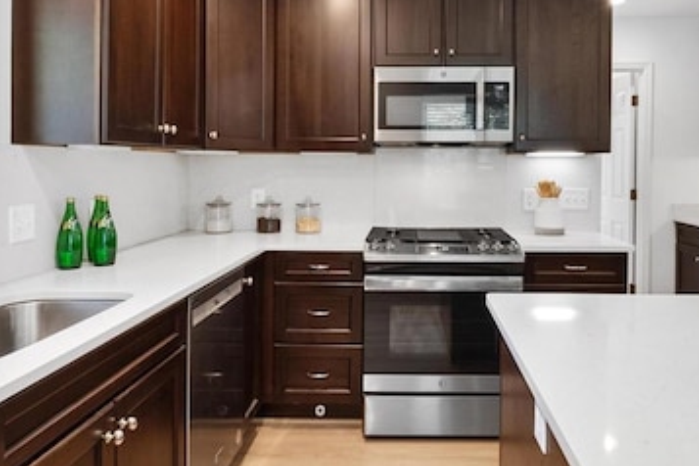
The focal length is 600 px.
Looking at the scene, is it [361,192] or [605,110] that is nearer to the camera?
[605,110]

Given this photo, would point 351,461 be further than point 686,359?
Yes

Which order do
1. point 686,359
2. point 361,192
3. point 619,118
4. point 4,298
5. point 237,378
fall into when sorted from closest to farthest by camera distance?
point 686,359 < point 4,298 < point 237,378 < point 361,192 < point 619,118

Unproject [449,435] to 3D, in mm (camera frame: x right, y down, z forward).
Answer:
(482, 942, 2858)

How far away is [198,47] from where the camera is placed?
288 cm

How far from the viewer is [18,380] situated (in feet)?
4.03

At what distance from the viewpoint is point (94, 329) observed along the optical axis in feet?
5.01

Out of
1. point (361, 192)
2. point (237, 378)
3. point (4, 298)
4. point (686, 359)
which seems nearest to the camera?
point (686, 359)

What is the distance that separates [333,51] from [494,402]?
1935mm

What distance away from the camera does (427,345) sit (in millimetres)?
2837

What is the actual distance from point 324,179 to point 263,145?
510 millimetres

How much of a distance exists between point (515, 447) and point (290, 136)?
2173 millimetres

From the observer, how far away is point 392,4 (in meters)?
3.04

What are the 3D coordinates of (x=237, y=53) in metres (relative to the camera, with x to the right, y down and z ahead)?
(-0.55, -0.91, 3.04)

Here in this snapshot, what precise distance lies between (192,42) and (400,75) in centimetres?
101

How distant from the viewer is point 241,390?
9.00ft

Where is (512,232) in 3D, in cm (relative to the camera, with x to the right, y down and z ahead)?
(95, -1, 338)

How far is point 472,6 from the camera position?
297 cm

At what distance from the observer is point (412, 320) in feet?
9.33

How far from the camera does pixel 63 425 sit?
1.41 m

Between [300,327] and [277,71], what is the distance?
4.34 ft

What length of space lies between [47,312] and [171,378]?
41 centimetres

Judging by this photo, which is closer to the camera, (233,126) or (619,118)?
(233,126)
